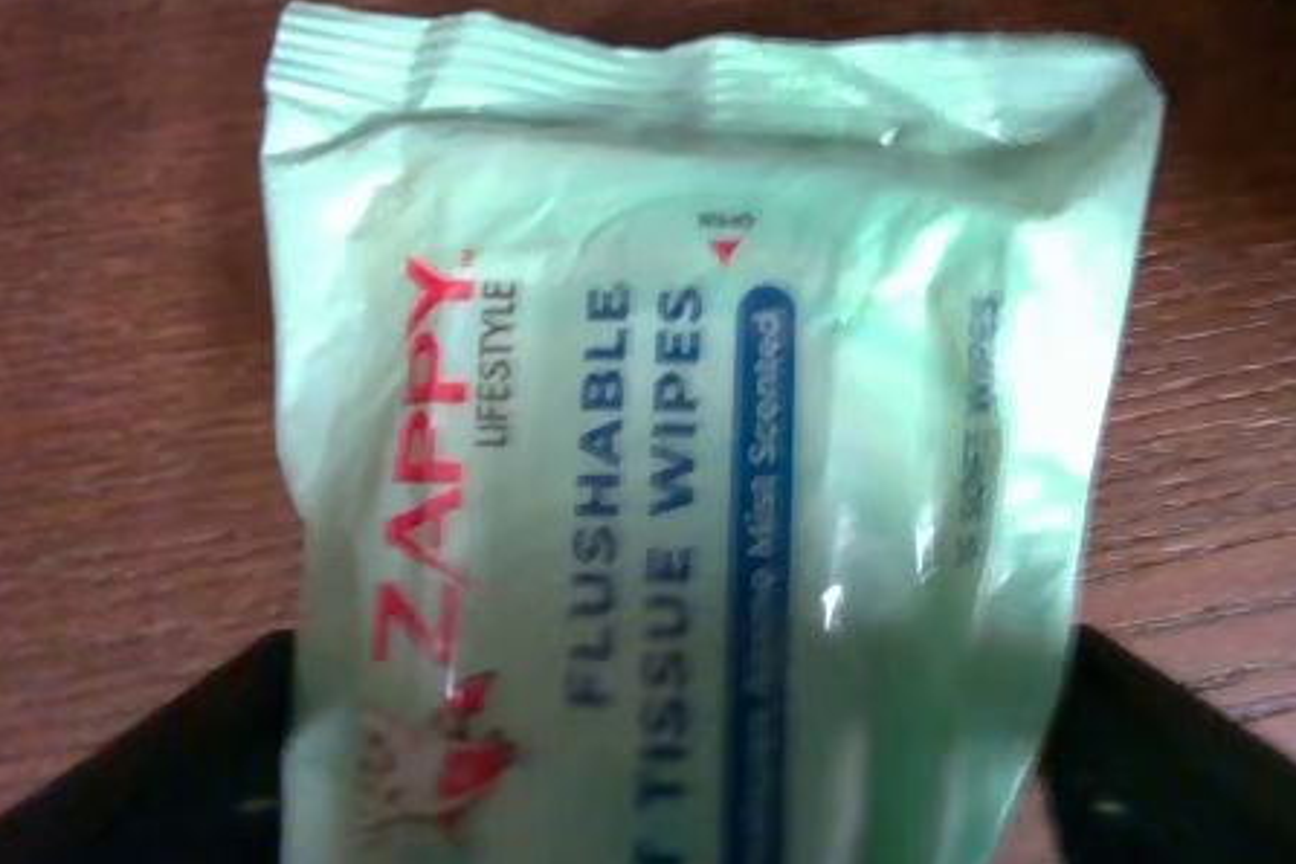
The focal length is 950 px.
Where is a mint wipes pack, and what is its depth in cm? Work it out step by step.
Location: (700, 285)
Edge pixels: (281, 435), (1092, 471)
Apparent size = √((1092 - 281)² + (471 - 435)²) = 812 px
True size ≈ 7.1 cm
Depth = focal length × true size / apparent size = 950 × 7.1 / 812 = 8.3 cm
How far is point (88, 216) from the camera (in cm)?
11.0
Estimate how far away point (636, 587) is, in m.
0.073
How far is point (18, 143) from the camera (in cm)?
11.1
